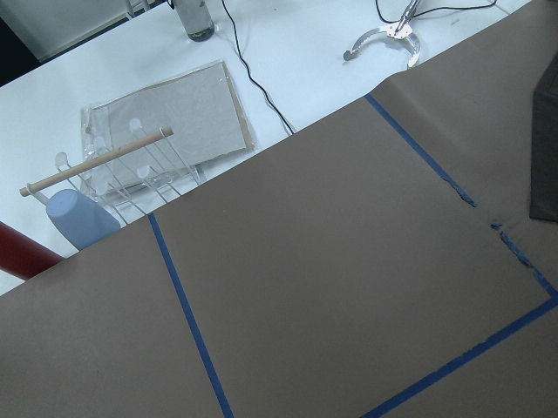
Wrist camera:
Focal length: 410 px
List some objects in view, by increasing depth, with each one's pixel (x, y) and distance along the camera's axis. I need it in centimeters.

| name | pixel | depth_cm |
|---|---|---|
| blue plastic cup | [84, 222] | 62.3 |
| red cylinder | [21, 256] | 62.8 |
| clear plastic wrapped package | [202, 108] | 86.3 |
| clear glass bottle | [194, 16] | 93.3 |

